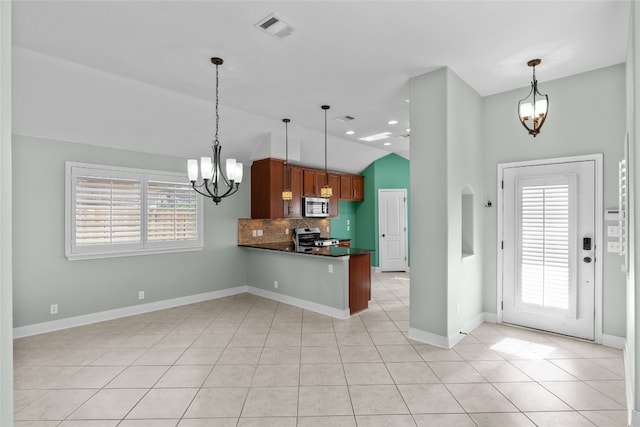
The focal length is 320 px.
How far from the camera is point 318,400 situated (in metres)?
2.63

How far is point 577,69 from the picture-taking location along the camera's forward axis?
3605 millimetres

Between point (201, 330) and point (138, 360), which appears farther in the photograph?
point (201, 330)

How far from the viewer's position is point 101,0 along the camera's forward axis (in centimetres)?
241

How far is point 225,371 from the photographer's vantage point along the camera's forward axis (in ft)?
10.3

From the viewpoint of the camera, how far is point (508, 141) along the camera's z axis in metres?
4.30

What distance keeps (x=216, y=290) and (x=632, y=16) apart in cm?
619

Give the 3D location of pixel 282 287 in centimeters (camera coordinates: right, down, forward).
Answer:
(-66, 130, 562)

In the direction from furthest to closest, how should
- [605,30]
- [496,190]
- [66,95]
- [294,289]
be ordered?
1. [294,289]
2. [496,190]
3. [66,95]
4. [605,30]

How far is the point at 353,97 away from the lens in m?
4.41

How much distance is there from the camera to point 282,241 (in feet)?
23.4

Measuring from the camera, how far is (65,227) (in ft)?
14.0

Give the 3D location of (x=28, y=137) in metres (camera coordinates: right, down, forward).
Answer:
(-3.69, -0.96, 4.03)

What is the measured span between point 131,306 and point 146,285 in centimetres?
36

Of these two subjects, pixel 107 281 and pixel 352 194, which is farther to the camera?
pixel 352 194

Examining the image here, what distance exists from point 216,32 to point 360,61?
1461 mm

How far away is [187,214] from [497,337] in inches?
197

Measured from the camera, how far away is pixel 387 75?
3742 mm

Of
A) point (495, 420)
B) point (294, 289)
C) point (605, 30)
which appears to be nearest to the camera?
point (495, 420)

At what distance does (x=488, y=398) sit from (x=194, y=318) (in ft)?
12.8

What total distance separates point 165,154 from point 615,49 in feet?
19.5

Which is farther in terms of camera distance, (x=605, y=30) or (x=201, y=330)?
(x=201, y=330)

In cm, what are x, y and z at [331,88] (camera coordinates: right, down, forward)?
(15, -161, 409)
